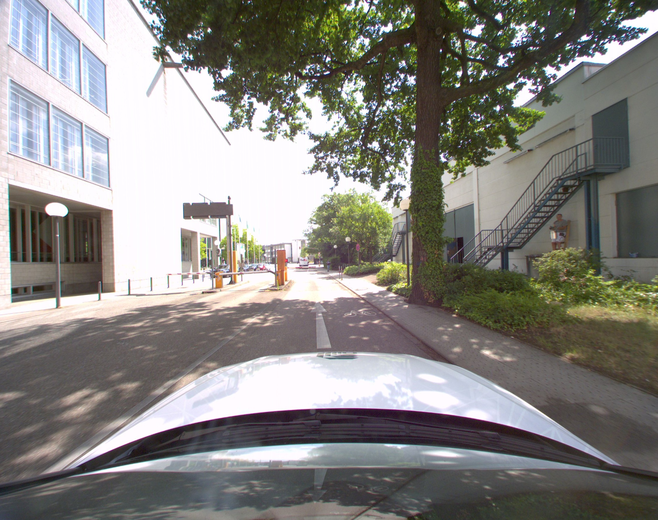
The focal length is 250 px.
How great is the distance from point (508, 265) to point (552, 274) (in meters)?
5.63

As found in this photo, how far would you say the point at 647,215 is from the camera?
7.90 m

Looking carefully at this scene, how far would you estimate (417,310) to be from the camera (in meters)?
6.75

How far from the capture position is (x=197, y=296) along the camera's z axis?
1097cm

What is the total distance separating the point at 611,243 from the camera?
878 centimetres

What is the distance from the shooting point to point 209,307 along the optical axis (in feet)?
26.4

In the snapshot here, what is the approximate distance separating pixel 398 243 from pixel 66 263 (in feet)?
92.0

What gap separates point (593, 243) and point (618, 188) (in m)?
2.01

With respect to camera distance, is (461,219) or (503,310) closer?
(503,310)

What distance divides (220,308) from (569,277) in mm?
10039

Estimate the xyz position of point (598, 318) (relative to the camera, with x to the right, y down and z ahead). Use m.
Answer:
(4.97, 1.11, 4.62)

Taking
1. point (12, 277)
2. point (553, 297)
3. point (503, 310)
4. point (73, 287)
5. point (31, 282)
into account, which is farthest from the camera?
point (73, 287)

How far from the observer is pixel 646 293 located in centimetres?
536

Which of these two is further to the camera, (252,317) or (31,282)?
(31,282)

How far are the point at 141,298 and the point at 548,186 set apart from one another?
1809 cm

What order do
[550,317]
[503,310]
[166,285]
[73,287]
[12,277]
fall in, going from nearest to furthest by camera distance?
[550,317]
[503,310]
[12,277]
[73,287]
[166,285]

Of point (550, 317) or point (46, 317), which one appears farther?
point (46, 317)

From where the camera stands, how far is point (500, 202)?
1392 cm

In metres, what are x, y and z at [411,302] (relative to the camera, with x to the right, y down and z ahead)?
(2.41, 1.34, 7.65)

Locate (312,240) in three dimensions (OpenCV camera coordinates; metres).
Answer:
(-4.94, -4.16, 58.15)

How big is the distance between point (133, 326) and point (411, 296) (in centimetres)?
747

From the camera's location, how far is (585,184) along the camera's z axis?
8819mm

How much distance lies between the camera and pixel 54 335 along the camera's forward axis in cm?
522
